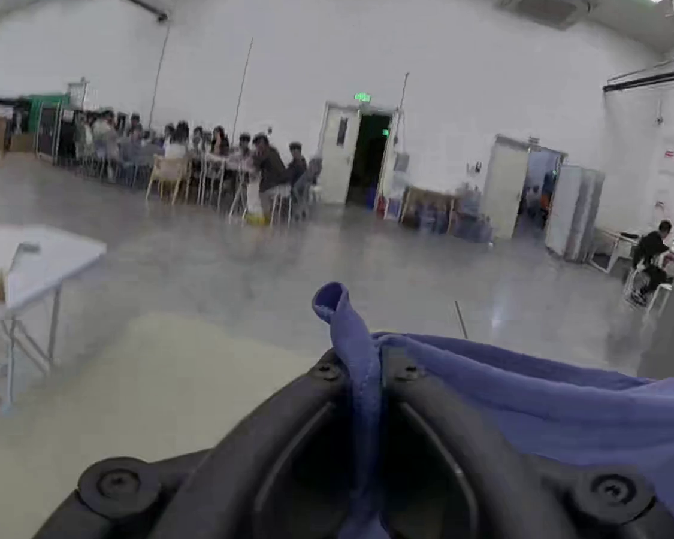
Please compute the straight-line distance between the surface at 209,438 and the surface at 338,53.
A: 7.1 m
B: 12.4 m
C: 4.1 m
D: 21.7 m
A
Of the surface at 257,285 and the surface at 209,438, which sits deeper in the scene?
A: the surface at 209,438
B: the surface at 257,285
B
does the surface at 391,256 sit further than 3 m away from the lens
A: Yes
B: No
A
